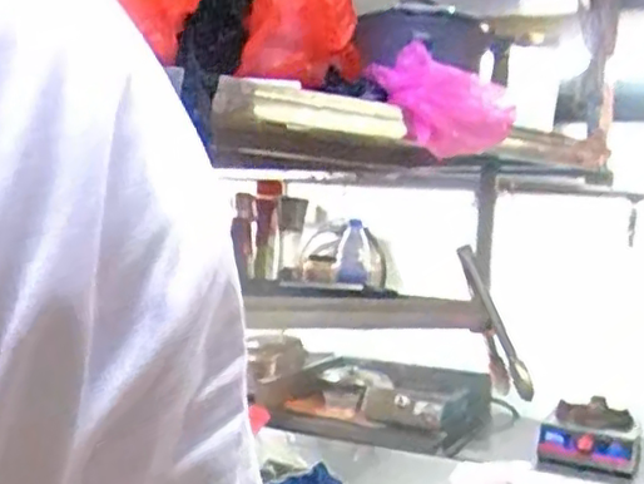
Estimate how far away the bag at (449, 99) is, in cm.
122.9
